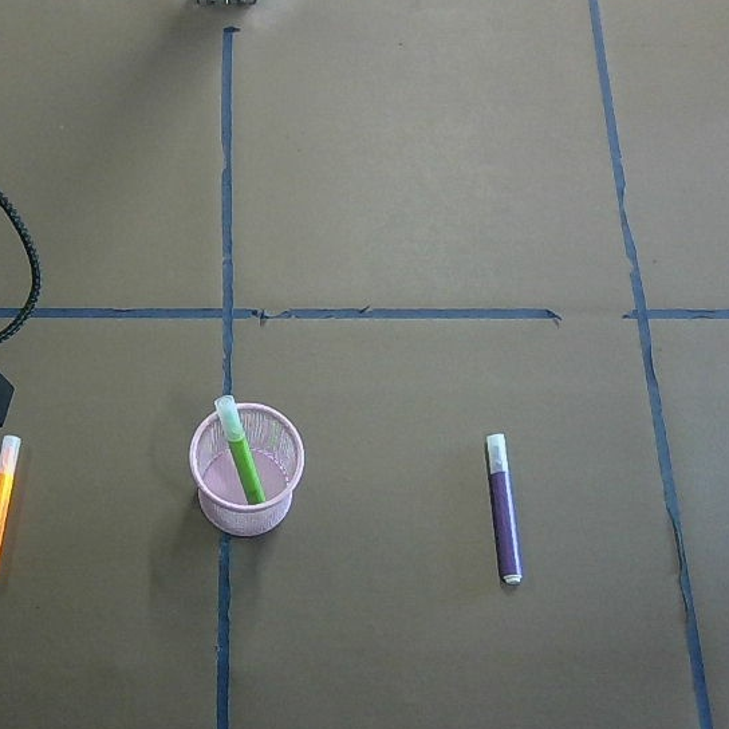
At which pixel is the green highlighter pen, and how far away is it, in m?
(227, 410), 0.754 m
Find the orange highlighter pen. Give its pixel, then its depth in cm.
(8, 454), 84.1 cm
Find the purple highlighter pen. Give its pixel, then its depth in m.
(505, 517), 0.817 m
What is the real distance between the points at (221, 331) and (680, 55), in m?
0.598
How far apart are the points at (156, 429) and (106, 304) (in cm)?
13.7
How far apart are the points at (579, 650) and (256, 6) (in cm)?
74.0
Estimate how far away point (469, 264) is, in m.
0.922
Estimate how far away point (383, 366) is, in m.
0.880
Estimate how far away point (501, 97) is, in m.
0.987
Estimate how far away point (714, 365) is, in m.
0.886
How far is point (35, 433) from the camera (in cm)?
85.7
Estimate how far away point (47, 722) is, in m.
0.764
